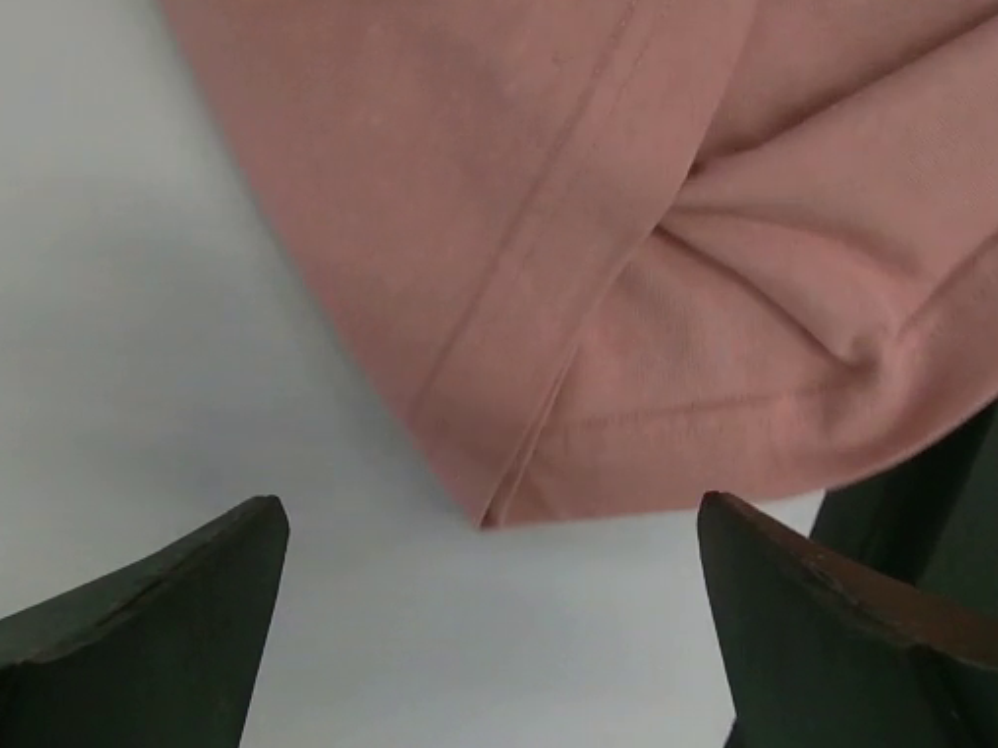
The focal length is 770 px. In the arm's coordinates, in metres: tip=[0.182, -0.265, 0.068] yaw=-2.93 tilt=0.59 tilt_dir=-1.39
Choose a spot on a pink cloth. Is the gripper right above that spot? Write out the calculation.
Pink cloth: at (663, 226)
Where the gripper would land: (486, 433)
Offset right in the picture ≈ 0.043 m
Offset up in the picture ≈ 0.052 m
Picture right, in the arm's axes = (cos(yaw), sin(yaw)) = (cos(-2.93), sin(-2.93)) = (-0.978, -0.210)
Picture up, in the arm's axes = (-sin(yaw), cos(yaw)) = (0.210, -0.978)
Move = offset right * picture right + offset up * picture up = 0.043 * (-0.978, -0.210) + 0.052 * (0.210, -0.978) = (-0.031, -0.060) m
Goal = tip + move = (0.182, -0.265) + (-0.031, -0.060) = (0.151, -0.325) m
Length of the move = sqrt((-0.031)^2 + (-0.060)^2) = 0.068 m
Lined up (within 0.02 m)? 0.068 >= 0.02, so no
